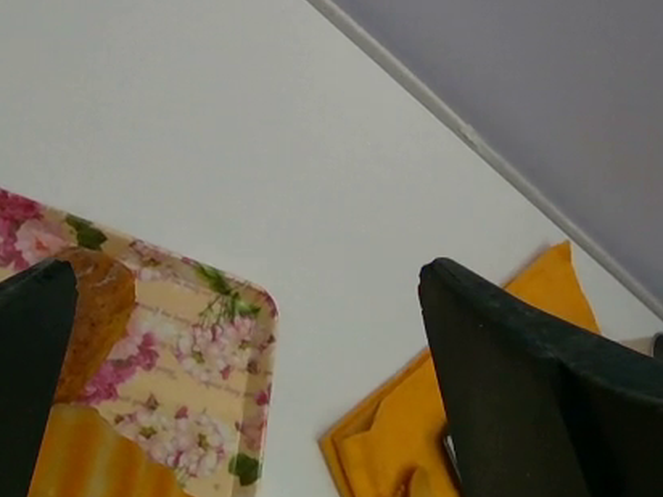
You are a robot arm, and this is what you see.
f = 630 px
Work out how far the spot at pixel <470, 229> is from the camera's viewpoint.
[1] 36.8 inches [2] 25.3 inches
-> [2]
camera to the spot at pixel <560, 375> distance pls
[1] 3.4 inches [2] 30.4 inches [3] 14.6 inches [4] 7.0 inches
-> [1]
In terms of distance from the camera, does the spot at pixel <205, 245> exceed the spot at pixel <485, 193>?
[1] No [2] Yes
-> [1]
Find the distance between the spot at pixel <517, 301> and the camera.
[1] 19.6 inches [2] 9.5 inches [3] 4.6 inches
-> [3]
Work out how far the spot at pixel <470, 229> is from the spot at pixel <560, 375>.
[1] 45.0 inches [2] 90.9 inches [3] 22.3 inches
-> [3]
